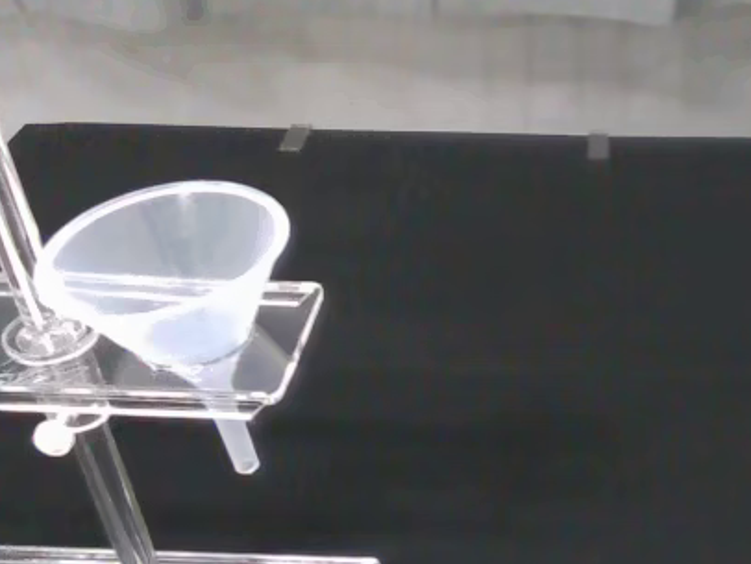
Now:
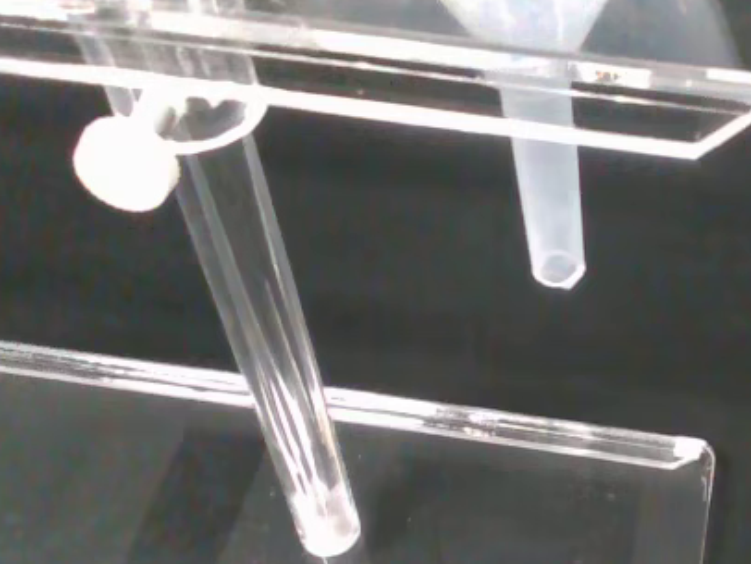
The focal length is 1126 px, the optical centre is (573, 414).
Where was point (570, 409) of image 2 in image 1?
[307, 551]
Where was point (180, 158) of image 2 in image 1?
[75, 434]
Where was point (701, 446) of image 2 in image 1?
[375, 561]
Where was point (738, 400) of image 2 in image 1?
[403, 538]
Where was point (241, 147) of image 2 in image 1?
[102, 428]
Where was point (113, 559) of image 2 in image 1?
out of view
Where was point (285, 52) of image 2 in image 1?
[110, 397]
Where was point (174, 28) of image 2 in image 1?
[71, 392]
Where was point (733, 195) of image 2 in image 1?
[415, 426]
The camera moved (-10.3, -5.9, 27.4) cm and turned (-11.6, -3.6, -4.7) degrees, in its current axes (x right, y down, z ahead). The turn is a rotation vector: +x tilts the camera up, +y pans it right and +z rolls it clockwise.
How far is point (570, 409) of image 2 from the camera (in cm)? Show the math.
Same point in image 1: (307, 551)
Lens distortion: small
Without the rotation = (307, 551) rotated by (11.6, 3.6, 4.7) degrees = (381, 303)
Disparity in x = 381 - 570 = -189 px
Pixels from centre = 381 - 573 = -192 px
Depth = (focal length × move right - pixels from centre × move ahead) / disparity = (1126 × (-10.3) - (-192) × 27.4) / (-189) = (-11597.8 - (-5260.8)) / (-189) = -6337 / (-189) = 33.5 cm
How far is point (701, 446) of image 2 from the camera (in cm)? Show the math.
Same point in image 1: (375, 561)
Lens distortion: small
Without the rotation = (375, 561) rotated by (11.6, 3.6, 4.7) degrees = (446, 318)
Disparity in x = 446 - 701 = -255 px
Pixels from centre = 446 - 573 = -127 px
Depth = (focal length × move right - pixels from centre × move ahead) / disparity = (1126 × (-10.3) - (-127) × 27.4) / (-255) = (-11597.8 - (-3479.8)) / (-255) = -8118 / (-255) = 31.8 cm
